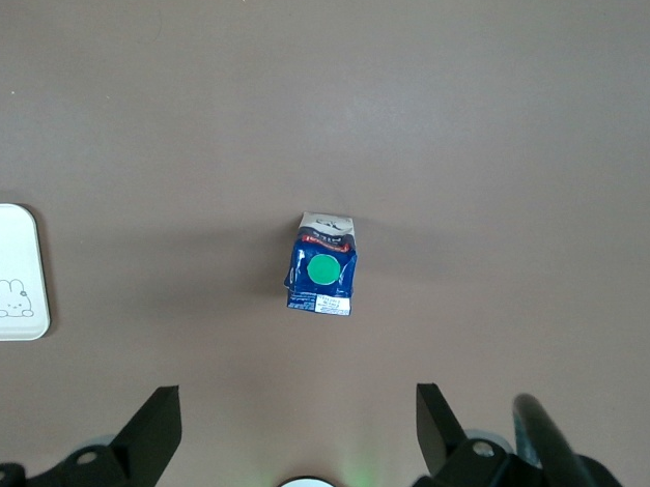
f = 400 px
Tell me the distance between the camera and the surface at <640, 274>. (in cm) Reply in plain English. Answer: About 64 cm.
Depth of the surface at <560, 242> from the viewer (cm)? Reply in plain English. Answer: I'd say 63 cm.
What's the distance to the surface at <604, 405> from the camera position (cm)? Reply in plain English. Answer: I'd estimate 69 cm.
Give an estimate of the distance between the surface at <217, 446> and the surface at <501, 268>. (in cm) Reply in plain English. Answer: They're about 57 cm apart.
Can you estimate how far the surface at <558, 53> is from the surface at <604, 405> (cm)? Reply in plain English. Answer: Somewhere around 59 cm.
